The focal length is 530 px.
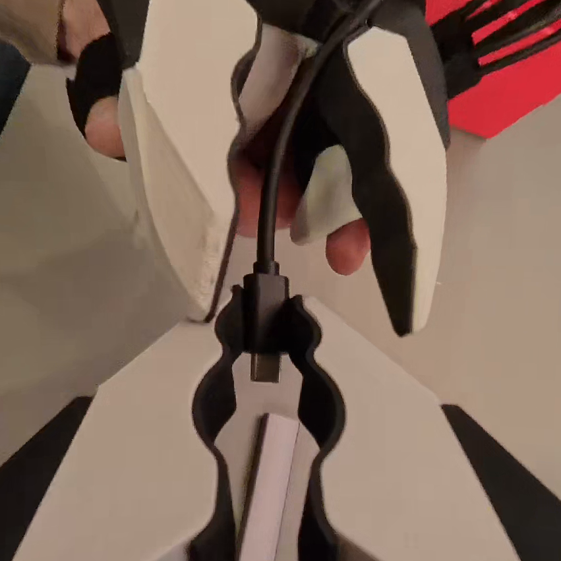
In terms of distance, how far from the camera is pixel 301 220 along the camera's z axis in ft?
0.60

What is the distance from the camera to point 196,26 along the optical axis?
0.13 metres

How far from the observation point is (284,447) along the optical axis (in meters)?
0.29

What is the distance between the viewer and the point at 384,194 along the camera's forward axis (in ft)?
0.48

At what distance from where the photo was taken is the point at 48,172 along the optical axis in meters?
0.31

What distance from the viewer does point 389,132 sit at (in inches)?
5.89

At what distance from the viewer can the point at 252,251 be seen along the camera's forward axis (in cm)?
32.7

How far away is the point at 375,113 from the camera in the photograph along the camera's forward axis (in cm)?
15.1

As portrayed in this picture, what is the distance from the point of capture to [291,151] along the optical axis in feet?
0.60
